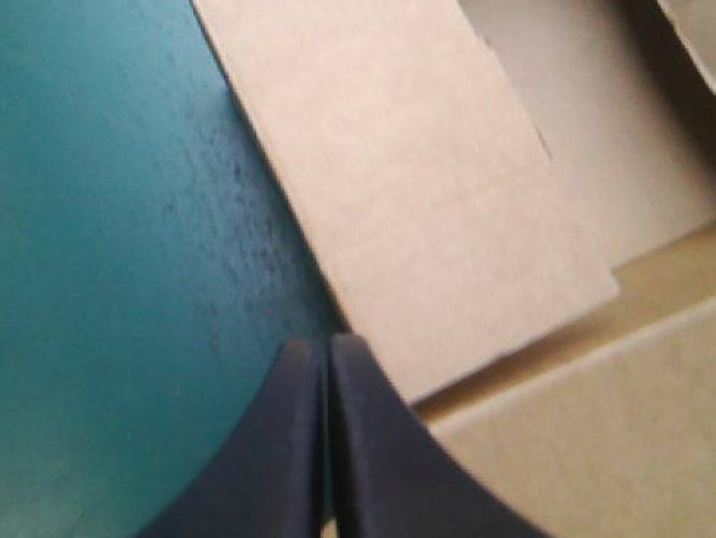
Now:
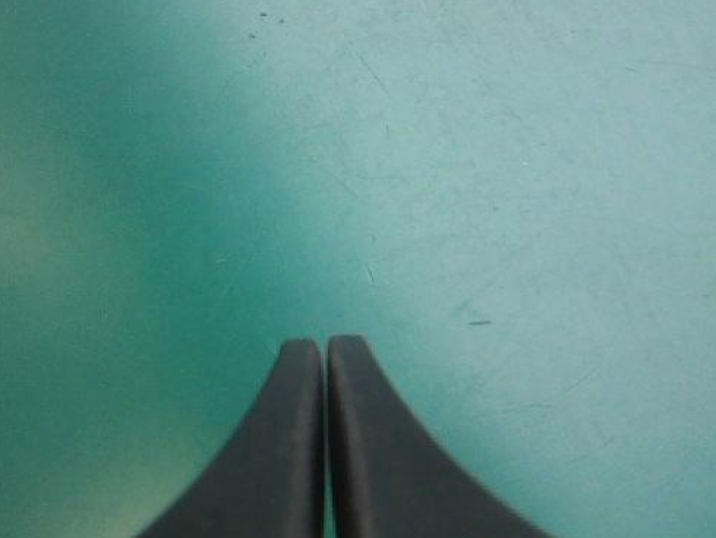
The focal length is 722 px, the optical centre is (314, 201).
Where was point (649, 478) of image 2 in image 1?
out of view
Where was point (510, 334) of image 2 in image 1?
out of view
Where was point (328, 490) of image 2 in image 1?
on the gripper
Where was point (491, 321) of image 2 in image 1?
out of view
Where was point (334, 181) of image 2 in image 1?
out of view
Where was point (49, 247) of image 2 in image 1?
out of view
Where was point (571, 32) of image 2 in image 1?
hidden
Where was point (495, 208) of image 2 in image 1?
out of view
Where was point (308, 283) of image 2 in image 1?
out of view
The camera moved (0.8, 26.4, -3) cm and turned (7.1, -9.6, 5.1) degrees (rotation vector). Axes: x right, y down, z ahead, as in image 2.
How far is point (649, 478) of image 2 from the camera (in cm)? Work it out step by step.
Same point in image 1: out of view, so can't triangulate
Depth by eye ≈ 28.0 cm
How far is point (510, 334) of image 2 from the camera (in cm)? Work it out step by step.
Same point in image 1: out of view, so can't triangulate
Depth by eye ≈ 30.6 cm
